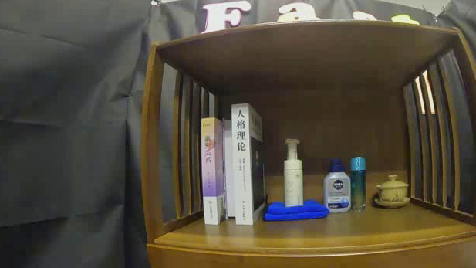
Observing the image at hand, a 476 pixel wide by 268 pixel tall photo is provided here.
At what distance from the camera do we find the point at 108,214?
30.91 inches

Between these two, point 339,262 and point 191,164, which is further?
point 191,164

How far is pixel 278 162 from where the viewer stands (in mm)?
663

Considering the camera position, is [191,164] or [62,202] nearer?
[191,164]

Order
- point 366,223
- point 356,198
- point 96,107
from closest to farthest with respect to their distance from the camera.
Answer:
point 366,223 → point 356,198 → point 96,107

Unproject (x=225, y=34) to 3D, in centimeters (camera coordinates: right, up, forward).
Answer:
(-2.6, 20.0, 41.3)

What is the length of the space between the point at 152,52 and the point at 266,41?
0.209 metres

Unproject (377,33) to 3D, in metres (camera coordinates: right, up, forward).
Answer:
(0.230, 0.214, 0.362)

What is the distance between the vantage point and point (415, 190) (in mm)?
518

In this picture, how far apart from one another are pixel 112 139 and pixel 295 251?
853mm

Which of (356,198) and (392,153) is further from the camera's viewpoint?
(392,153)

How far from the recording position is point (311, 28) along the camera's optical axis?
383 millimetres

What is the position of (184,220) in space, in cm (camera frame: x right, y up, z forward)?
(-10.9, -18.8, 45.5)

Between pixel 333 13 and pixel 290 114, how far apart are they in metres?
0.929

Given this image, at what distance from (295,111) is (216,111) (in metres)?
0.220

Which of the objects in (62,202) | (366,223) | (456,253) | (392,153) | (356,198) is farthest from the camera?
(62,202)

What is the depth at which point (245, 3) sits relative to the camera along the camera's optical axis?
49.95 inches

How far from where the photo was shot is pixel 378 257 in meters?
0.249

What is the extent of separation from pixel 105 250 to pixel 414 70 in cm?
111.9

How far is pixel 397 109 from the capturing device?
602mm

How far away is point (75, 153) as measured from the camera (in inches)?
30.29

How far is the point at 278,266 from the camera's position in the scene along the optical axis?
28.2cm

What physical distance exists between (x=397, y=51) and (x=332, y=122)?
11.65 inches
